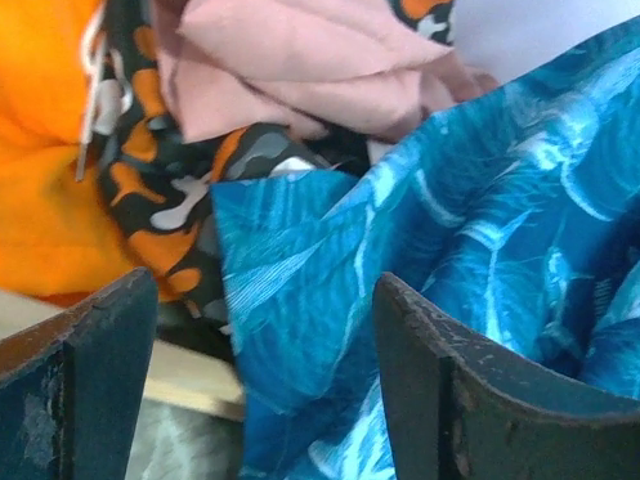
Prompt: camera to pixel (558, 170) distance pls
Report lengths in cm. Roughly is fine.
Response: Approximately 25 centimeters

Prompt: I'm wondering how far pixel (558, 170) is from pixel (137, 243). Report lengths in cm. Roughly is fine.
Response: Approximately 19 centimeters

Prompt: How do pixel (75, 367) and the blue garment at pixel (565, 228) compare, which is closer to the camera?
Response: Pixel (75, 367)

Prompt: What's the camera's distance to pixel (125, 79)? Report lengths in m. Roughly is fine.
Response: Approximately 0.24 meters

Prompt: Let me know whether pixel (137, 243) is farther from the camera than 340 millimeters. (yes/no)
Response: No

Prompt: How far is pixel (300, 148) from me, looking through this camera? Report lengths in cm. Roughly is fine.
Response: Approximately 24 centimeters

